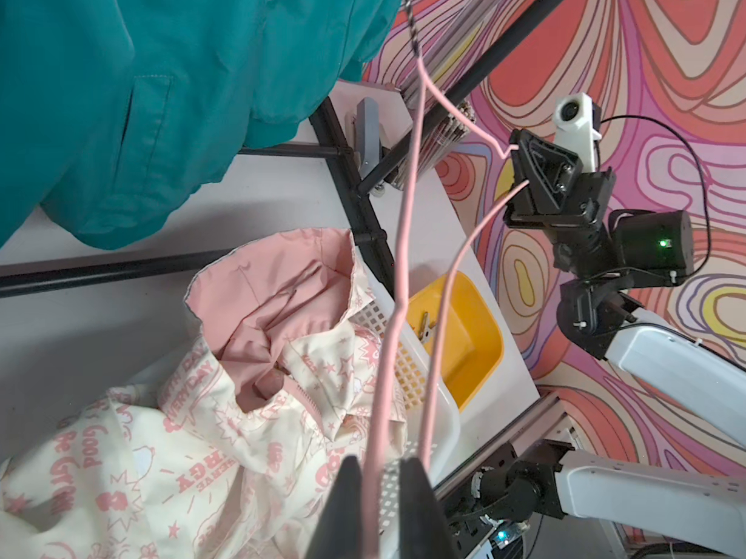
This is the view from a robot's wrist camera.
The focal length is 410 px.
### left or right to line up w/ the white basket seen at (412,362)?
right

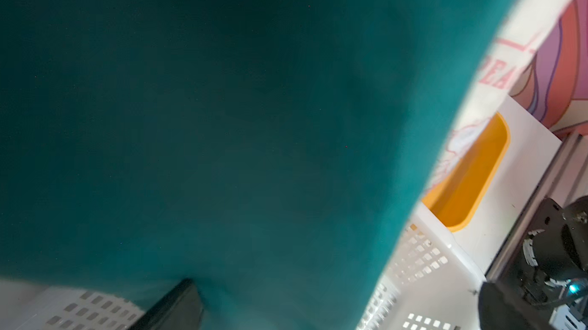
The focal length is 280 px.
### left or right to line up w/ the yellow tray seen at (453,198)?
right

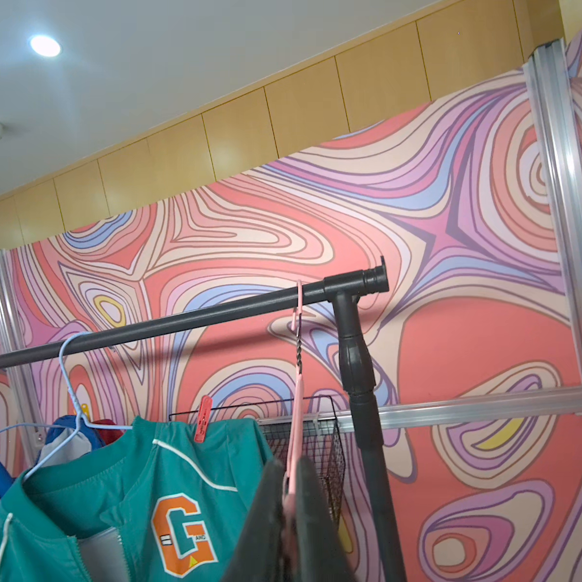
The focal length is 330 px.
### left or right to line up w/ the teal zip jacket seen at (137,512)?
left

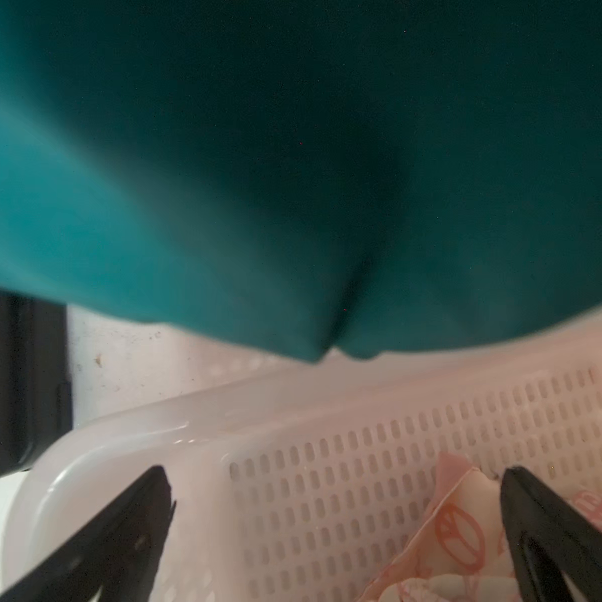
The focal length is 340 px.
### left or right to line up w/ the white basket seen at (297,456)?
left

